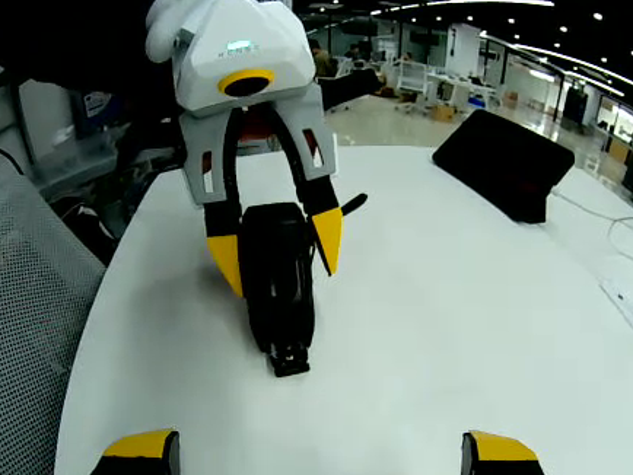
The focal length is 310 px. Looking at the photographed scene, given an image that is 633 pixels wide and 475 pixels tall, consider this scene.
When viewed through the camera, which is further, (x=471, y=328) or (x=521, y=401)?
(x=471, y=328)

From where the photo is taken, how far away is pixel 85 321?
24.7 centimetres

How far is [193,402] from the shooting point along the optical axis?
171mm

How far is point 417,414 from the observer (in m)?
0.16

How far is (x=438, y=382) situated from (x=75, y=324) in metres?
0.33

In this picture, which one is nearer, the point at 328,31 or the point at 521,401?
the point at 521,401

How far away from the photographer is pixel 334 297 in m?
0.25

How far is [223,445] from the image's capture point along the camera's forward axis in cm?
14.8

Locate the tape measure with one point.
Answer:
(276, 279)

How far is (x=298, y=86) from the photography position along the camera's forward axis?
0.16 metres

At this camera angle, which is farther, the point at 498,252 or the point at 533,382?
the point at 498,252

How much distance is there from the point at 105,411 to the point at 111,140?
4.547 ft

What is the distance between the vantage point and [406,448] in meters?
0.14

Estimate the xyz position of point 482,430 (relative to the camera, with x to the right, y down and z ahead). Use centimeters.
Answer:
(10.6, 11.9, 14.6)

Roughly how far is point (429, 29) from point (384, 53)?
3.328 feet

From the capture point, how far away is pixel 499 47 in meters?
3.91

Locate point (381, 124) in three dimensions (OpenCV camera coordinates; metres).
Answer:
(0.668, -1.207, 3.060)

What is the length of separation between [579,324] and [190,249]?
0.40 meters
